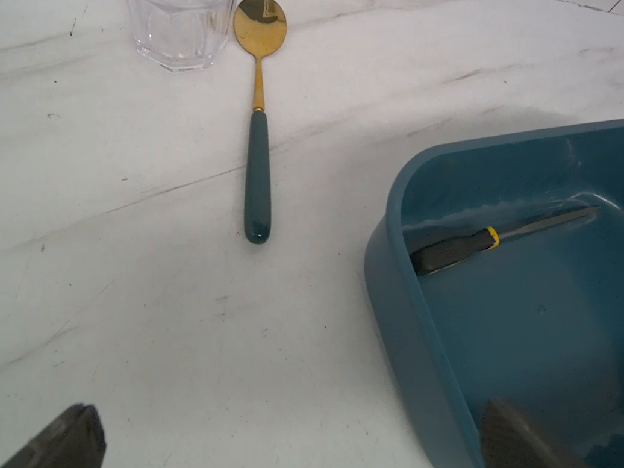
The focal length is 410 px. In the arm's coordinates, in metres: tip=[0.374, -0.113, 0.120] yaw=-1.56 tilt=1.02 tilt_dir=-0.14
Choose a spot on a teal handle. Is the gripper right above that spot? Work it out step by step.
Teal handle: pixel (257, 178)
Where the gripper would land: (222, 431)
Error right in the image ≈ 0.010 m
Error up in the image ≈ 0.122 m
Image right, in the arm's axes = (cos(yaw), sin(yaw)) = (cos(-1.56), sin(-1.56)) = (0.011, -1.000)
Image up, in the arm's axes = (-sin(yaw), cos(yaw)) = (1.000, 0.011)
Move = error right × image right + error up × image up = 0.010 × (0.011, -1.000) + 0.122 × (1.000, 0.011) = (0.122, -0.009) m
New position = tip + move = (0.374, -0.113) + (0.122, -0.009) = (0.496, -0.122) m
Length of the move = √(0.122² + (-0.009)²) = 0.122 m
Lined up (within 0.02 m)? 0.122 ≥ 0.02, so no
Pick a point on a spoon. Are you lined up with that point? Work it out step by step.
Spoon: pixel (261, 25)
Where the gripper would land: (222, 431)
Error right in the image ≈ 0.010 m
Error up in the image ≈ 0.237 m
Image right, in the arm's axes = (cos(yaw), sin(yaw)) = (cos(-1.56), sin(-1.56)) = (0.011, -1.000)
Image up, in the arm's axes = (-sin(yaw), cos(yaw)) = (1.000, 0.011)
Move = error right × image right + error up × image up = 0.010 × (0.011, -1.000) + 0.237 × (1.000, 0.011) = (0.237, -0.007) m
New position = tip + move = (0.374, -0.113) + (0.237, -0.007) = (0.611, -0.120) m
Length of the move = √(0.237² + (-0.007)²) = 0.237 m
Lined up (within 0.02 m)? 0.237 ≥ 0.02, so no
